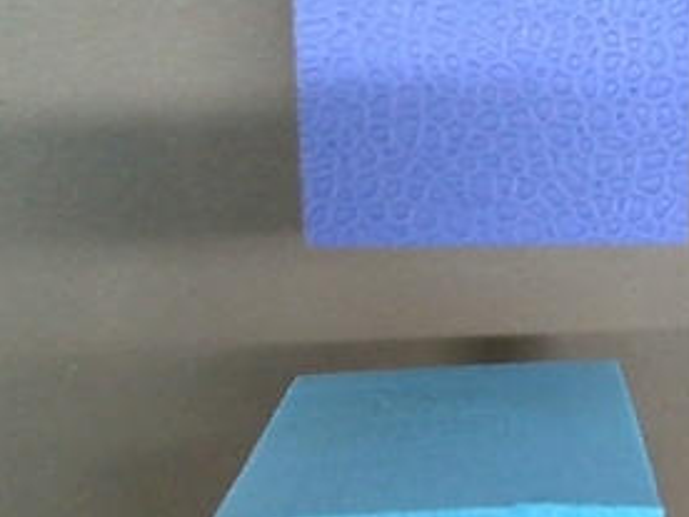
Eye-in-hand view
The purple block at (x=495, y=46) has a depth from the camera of 131 mm.
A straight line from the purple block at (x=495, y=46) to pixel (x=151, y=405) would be 126 mm long.
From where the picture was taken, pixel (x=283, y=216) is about 207 mm away.
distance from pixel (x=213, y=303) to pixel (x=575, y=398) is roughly 87 mm
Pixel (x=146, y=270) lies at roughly 215 mm from the camera.
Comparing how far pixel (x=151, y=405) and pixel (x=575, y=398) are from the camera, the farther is pixel (x=151, y=405).
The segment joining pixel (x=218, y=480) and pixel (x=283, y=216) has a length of 62 mm.
